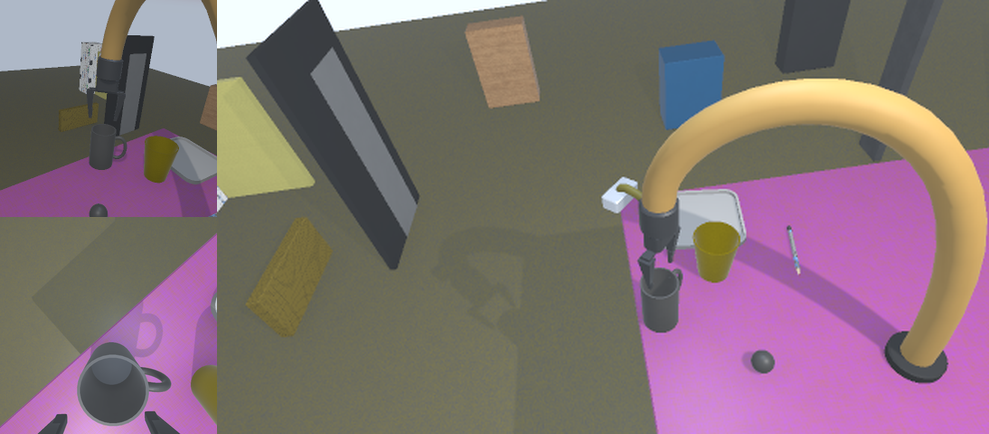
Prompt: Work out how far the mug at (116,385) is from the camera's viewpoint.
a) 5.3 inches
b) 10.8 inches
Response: b) 10.8 inches

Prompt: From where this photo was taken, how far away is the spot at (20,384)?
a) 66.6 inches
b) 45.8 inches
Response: b) 45.8 inches

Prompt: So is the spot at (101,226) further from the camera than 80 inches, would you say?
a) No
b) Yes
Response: a) No

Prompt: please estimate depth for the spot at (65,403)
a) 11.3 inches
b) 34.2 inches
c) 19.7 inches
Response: a) 11.3 inches

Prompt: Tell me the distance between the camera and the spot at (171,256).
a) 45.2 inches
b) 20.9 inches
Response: a) 45.2 inches

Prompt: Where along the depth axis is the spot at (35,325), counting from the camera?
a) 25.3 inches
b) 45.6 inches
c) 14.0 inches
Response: b) 45.6 inches

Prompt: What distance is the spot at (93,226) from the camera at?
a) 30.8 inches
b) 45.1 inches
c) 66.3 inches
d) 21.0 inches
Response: b) 45.1 inches

